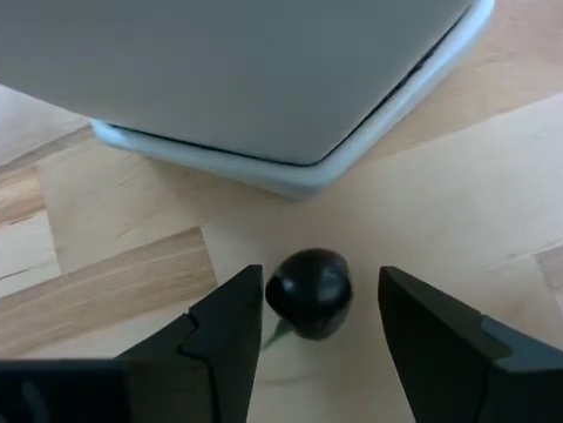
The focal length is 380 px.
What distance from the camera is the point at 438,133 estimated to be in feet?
0.454

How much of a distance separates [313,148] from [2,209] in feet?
0.423

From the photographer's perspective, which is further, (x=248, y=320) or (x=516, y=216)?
(x=516, y=216)

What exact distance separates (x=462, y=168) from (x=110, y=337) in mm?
141

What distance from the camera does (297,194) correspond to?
0.124m

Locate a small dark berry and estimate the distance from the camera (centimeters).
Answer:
(310, 293), 10.8 centimeters

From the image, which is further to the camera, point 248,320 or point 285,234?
point 285,234

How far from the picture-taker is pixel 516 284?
0.425 ft

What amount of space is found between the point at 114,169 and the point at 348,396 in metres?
0.120

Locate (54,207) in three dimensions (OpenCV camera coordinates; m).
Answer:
(-0.088, -0.002, 0.147)

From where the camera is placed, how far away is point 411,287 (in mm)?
88

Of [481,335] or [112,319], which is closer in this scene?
[481,335]

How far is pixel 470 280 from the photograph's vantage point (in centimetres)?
13.1

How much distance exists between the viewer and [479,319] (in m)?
0.071

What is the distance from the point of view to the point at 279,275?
4.46 inches

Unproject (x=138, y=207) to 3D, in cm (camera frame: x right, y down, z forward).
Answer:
(-5.4, -0.2, 14.4)

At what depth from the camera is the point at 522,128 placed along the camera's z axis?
13.7cm

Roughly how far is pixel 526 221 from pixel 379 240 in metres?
0.052
